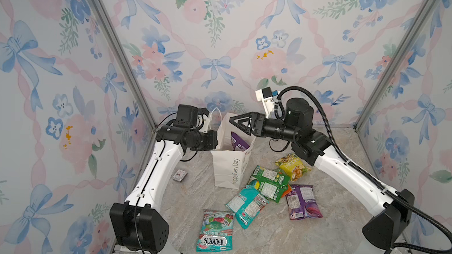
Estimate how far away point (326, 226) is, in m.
0.877
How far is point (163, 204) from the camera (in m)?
0.928
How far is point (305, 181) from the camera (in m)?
1.011
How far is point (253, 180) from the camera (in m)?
0.978
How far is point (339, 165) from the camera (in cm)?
51.0
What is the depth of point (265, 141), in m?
1.162
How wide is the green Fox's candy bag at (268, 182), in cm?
15.4
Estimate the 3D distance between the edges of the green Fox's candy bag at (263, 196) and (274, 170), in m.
0.130
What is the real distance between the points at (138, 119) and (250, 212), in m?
0.748
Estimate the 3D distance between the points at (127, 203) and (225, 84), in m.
0.770
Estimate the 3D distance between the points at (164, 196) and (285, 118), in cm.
66.7
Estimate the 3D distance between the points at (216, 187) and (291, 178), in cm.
34.9
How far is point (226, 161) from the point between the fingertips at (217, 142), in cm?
8.2
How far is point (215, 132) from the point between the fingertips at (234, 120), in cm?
9.3
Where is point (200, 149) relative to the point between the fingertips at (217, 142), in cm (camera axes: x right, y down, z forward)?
-4.8, 2.8, -8.8
